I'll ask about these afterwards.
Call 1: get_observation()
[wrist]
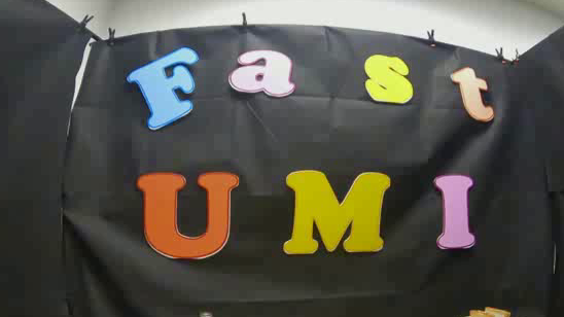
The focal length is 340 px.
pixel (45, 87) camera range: 0.862 m
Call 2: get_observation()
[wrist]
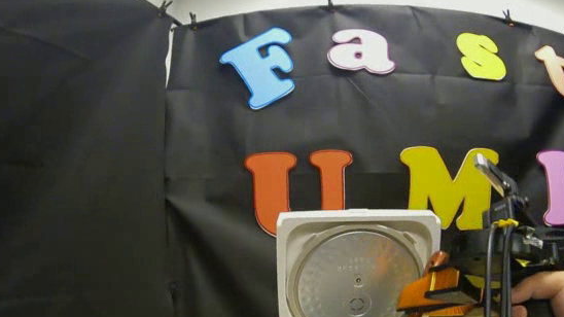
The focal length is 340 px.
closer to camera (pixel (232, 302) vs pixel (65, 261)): pixel (65, 261)
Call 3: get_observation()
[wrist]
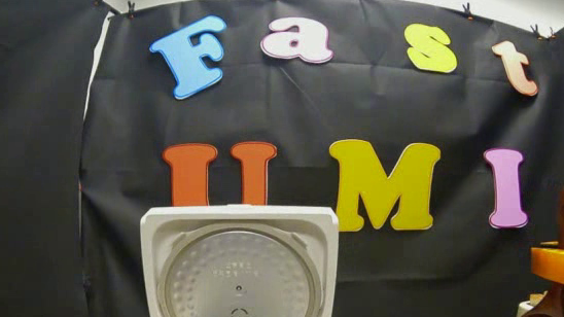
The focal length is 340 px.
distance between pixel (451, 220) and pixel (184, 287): 0.802 m
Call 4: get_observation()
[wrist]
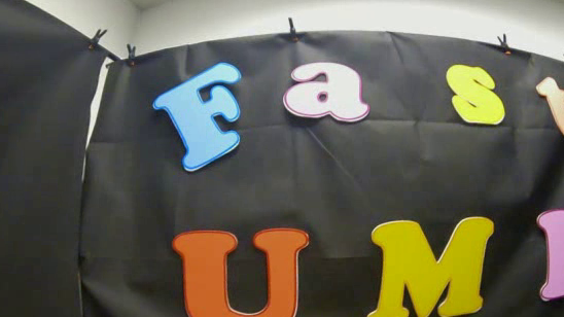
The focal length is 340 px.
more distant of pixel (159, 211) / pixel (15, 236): pixel (159, 211)
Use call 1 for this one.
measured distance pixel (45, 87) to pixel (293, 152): 0.854 m
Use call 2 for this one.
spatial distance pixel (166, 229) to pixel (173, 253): 0.092 m
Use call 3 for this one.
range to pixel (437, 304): 0.800 m
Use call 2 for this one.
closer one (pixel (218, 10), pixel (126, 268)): pixel (126, 268)
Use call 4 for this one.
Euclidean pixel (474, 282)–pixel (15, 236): 1.085 m
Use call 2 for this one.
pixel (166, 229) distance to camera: 0.951 m
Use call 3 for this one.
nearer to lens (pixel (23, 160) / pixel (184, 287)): pixel (184, 287)
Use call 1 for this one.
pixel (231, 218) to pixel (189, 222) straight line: 0.128 m
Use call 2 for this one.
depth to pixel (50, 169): 0.640 m
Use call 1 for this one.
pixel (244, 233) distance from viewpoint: 0.950 m
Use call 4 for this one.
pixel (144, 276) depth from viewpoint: 0.697 m
